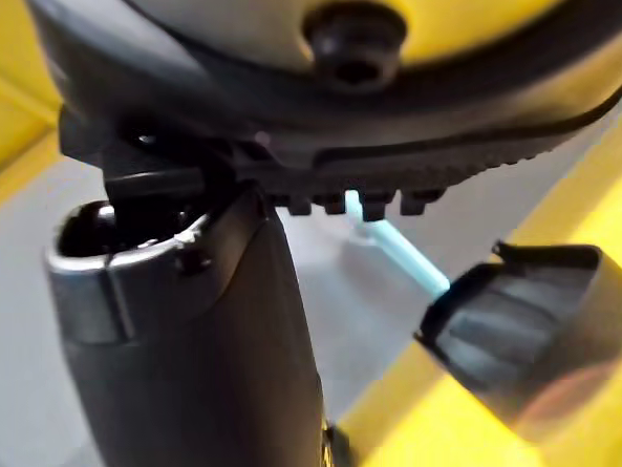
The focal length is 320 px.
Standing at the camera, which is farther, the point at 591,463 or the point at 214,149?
the point at 591,463

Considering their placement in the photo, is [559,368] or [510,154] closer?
[510,154]

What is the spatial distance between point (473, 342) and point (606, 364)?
63mm

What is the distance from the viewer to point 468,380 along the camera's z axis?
0.575ft

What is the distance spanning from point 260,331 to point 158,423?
0.021 metres

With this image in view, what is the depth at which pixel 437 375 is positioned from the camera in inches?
8.24

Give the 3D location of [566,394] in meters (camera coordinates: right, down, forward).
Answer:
(0.113, 0.071, 0.136)

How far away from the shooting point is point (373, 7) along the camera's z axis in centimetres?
4.4

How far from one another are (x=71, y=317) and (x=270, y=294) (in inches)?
1.23

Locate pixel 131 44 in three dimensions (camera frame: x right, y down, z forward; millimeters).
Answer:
(-27, -29, 50)

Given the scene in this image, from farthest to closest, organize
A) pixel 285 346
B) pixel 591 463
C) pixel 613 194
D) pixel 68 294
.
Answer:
1. pixel 613 194
2. pixel 591 463
3. pixel 285 346
4. pixel 68 294

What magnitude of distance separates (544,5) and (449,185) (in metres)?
0.040

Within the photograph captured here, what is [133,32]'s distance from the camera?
49 mm

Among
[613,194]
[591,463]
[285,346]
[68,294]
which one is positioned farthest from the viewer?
[613,194]

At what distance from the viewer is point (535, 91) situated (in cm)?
5.2

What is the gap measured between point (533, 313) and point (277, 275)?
164 mm

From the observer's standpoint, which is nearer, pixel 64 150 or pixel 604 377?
pixel 64 150

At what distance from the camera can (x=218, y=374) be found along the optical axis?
0.054 meters

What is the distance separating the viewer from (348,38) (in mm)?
46

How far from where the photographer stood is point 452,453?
0.163 meters

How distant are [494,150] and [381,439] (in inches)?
8.05

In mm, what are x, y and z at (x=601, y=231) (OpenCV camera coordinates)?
(203, -1, 214)

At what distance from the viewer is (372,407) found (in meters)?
0.229
